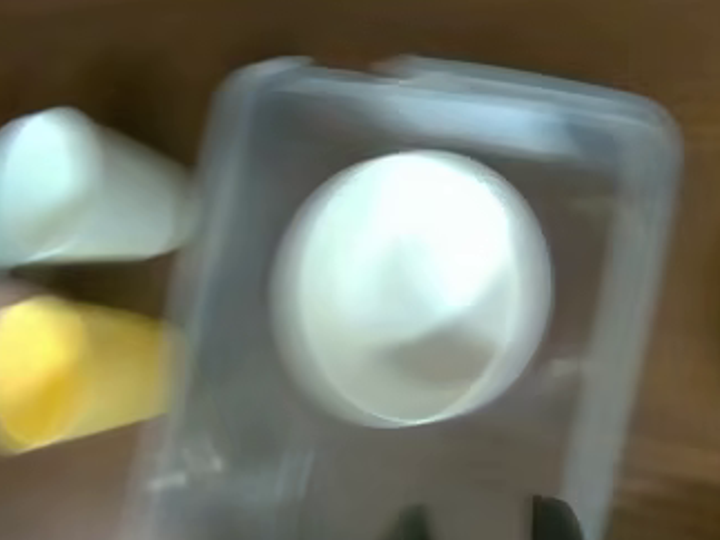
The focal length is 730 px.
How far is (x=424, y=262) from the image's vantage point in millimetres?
352

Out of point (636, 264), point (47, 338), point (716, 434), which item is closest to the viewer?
point (716, 434)

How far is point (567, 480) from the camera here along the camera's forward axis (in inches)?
13.02

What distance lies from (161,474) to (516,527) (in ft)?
0.736

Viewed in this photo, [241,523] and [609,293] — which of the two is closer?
[609,293]

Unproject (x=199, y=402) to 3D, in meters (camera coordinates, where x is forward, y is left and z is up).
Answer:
(0.352, 0.073, -0.062)

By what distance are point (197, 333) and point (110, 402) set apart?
102 mm

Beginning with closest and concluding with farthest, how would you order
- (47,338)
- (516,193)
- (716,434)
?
(716,434)
(516,193)
(47,338)

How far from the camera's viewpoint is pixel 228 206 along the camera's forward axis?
332 mm

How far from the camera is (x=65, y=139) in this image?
40.5 centimetres

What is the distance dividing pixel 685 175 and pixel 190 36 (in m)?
0.321

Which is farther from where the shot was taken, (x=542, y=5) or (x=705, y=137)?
(x=542, y=5)

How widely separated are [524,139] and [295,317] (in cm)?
13.2

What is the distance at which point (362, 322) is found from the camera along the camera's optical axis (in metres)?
0.357

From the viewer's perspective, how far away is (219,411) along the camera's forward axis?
1.206ft

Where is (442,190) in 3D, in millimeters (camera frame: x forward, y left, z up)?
(327, -38, 36)

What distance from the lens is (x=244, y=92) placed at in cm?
32.4

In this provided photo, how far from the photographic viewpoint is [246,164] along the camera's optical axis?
1.095 ft

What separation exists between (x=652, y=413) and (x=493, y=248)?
0.105 m

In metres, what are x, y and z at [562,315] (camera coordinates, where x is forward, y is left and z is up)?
(0.340, -0.098, -0.022)

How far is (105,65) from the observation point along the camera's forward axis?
517 millimetres

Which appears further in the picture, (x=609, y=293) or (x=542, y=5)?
(x=542, y=5)

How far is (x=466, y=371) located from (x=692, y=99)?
164 millimetres
